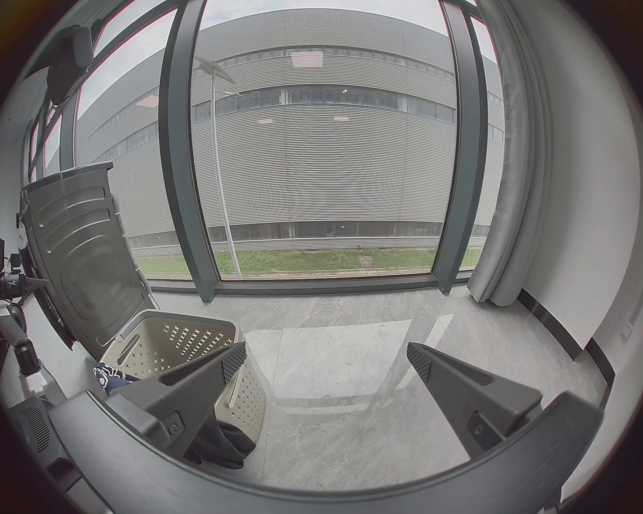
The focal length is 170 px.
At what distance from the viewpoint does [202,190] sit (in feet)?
2.597

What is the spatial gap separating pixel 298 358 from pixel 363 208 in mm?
777

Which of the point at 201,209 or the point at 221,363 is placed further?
the point at 201,209

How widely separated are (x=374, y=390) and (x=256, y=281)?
861 mm

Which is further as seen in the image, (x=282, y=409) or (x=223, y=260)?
(x=223, y=260)

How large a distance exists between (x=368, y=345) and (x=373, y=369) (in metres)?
0.114

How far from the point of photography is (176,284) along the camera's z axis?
39.19 inches

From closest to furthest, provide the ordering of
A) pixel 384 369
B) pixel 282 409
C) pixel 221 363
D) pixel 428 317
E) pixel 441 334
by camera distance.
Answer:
pixel 221 363 < pixel 282 409 < pixel 384 369 < pixel 441 334 < pixel 428 317

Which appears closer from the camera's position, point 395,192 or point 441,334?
point 441,334

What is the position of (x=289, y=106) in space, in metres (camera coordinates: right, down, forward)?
(-0.149, -0.692, 0.641)

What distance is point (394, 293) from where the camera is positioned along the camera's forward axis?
1.005m

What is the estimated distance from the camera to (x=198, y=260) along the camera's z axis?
0.823 metres

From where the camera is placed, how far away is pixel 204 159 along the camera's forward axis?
717 mm

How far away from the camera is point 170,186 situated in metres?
0.613

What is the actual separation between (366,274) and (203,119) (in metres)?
1.266

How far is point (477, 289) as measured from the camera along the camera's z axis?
832 millimetres

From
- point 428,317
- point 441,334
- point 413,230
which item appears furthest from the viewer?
point 413,230

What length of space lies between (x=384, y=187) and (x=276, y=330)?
894 millimetres

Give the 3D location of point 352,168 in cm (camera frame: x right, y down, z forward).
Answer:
(15.1, -43.5, 79.2)

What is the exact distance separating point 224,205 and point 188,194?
19.9 cm

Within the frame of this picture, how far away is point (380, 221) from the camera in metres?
0.921

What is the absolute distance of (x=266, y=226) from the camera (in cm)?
90.6

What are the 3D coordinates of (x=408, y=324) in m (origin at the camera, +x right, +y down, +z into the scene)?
(0.432, 0.339, 0.782)
